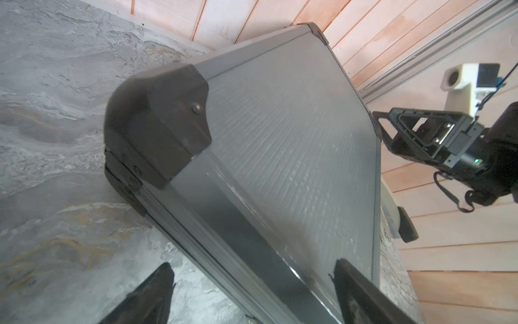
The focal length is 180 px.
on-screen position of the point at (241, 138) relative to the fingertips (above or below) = above
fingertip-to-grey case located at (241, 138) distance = 6.4 cm
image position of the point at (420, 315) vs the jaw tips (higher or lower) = lower
